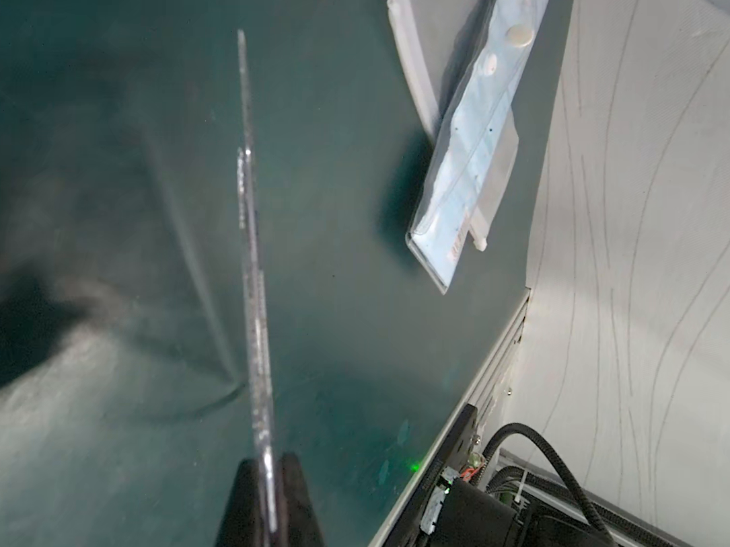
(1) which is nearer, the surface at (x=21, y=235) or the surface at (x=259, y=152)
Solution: The surface at (x=21, y=235).
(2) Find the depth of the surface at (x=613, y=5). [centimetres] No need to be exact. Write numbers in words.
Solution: Forty-seven centimetres.
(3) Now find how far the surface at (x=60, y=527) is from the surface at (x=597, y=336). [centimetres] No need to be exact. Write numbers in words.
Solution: Sixty-three centimetres.
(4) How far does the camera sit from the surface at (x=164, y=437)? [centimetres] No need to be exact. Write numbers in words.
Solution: Thirteen centimetres.
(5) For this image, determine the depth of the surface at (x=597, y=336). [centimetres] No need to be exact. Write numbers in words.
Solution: Sixty-three centimetres.
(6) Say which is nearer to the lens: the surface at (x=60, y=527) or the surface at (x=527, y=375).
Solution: The surface at (x=60, y=527).
